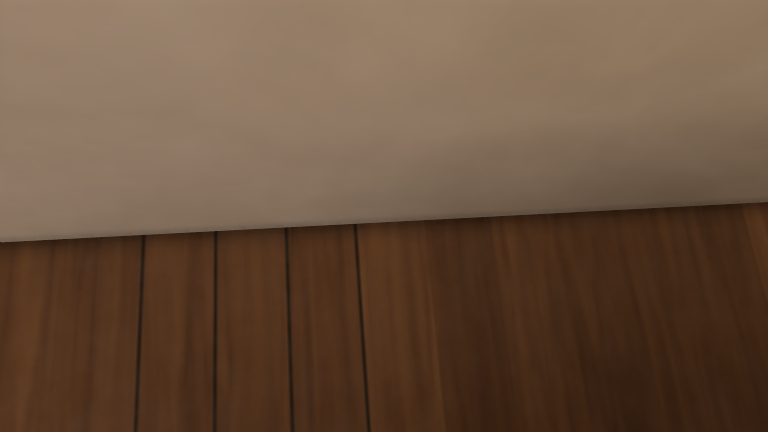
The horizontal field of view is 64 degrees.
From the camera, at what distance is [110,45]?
570 mm

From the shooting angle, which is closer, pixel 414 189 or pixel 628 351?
pixel 414 189

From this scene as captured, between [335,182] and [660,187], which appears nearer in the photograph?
[335,182]

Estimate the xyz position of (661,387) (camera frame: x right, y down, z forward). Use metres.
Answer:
(0.503, 0.311, 1.111)

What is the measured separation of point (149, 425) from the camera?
1.027 m

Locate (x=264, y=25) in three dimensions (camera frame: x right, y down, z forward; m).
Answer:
(-0.109, -0.174, 0.559)

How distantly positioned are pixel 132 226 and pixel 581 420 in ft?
2.822

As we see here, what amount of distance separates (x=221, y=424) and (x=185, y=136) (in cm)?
53.0

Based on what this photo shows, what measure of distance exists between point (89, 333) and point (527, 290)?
0.787 m

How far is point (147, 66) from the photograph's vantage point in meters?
0.607

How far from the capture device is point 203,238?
3.717 feet

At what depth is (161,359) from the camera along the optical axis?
1.061m

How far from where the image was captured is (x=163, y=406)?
103.8 centimetres

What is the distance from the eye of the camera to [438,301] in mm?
1130

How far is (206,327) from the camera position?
1.084m

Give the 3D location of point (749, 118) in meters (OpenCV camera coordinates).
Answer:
(0.501, -0.134, 0.841)

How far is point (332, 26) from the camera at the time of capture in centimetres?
56.9

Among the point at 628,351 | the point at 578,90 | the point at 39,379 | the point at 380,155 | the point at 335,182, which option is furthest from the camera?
the point at 628,351

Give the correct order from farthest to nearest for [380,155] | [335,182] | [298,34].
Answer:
[335,182], [380,155], [298,34]

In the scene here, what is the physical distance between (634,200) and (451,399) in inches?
19.95

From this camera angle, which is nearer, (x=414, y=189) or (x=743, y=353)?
(x=414, y=189)

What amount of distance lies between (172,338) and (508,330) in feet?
1.969

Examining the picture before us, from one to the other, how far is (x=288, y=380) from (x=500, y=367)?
0.377 m
